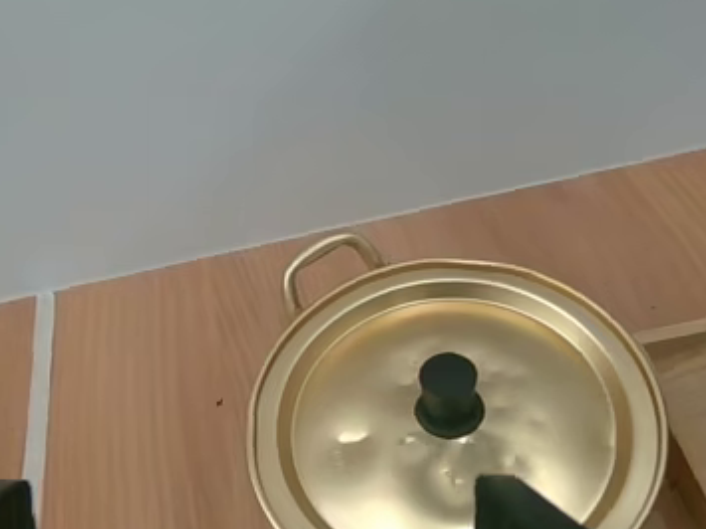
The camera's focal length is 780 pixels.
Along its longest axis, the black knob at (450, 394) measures 3 cm.
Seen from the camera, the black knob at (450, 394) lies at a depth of 29 cm.
